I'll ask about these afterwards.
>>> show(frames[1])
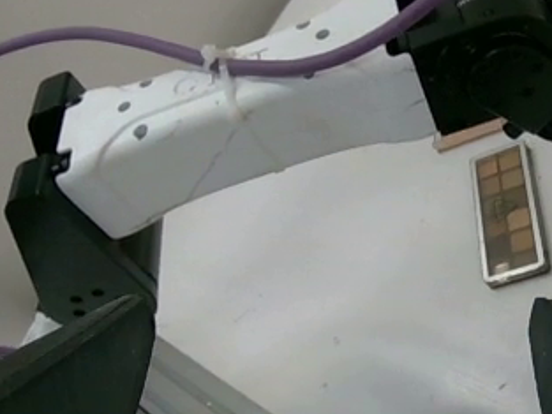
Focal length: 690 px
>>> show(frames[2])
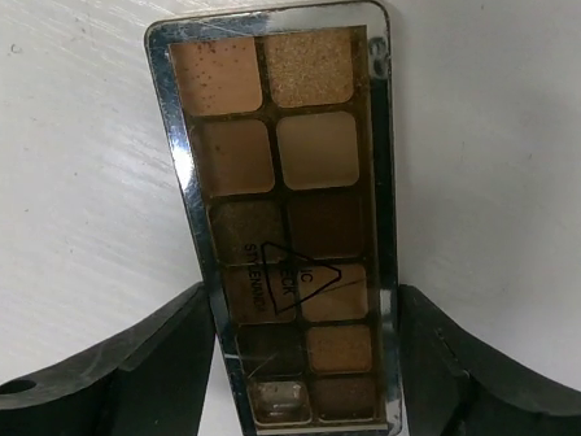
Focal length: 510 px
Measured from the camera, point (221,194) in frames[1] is 83.1 centimetres away.
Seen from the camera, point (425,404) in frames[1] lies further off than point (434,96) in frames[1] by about 21.4 centimetres.
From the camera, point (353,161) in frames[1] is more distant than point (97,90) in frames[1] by 34.4 centimetres.
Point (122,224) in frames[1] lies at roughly 35.7 centimetres from the camera.
